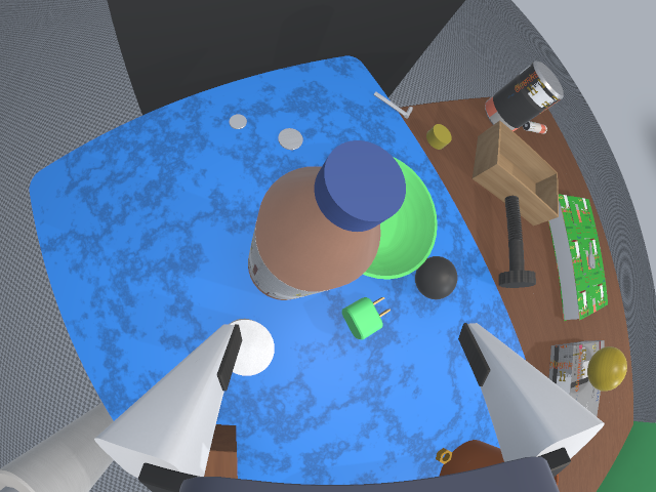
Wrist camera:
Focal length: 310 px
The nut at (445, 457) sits 27 centimetres from the camera.
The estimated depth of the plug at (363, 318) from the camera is 26 centimetres.
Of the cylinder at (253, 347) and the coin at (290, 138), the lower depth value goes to the cylinder.
